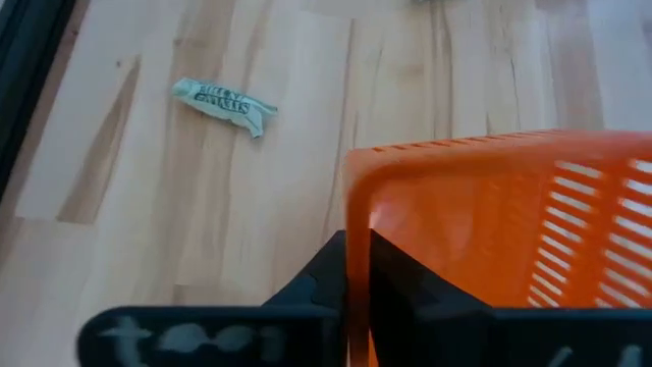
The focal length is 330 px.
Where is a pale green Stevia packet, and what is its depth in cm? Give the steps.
Pixel: (220, 102)
Opposite edges: (174, 85), (262, 121)
Size in the image = √((262 - 174)² + (121 - 85)²) = 95 px
Physical size ≈ 5.4 cm
Distance from the camera = focal length × physical size / size in the image = 330 × 5.4 / 95 = 18.8 cm
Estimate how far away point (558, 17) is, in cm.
24.7
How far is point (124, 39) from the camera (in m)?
0.203
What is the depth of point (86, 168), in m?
0.180
